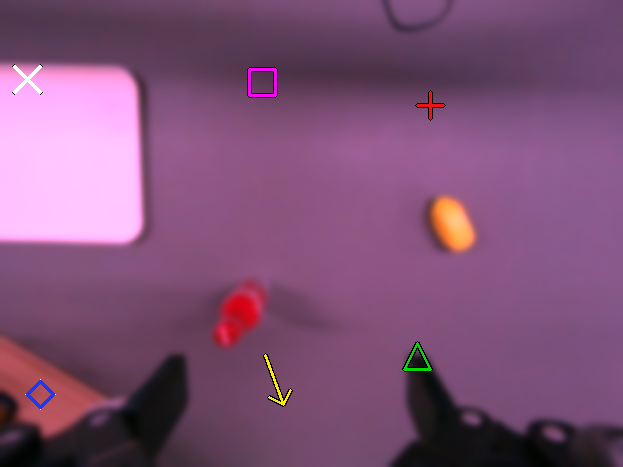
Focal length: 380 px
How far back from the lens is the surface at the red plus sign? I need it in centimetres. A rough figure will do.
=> 57
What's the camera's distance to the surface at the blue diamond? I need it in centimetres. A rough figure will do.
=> 57
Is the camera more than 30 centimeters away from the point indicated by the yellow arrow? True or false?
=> true
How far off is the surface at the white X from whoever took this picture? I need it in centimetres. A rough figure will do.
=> 57
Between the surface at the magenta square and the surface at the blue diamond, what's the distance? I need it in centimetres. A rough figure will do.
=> 59
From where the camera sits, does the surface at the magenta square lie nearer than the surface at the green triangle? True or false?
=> false
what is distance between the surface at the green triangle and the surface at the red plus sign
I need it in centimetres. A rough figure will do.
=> 52
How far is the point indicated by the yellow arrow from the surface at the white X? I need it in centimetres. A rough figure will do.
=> 66
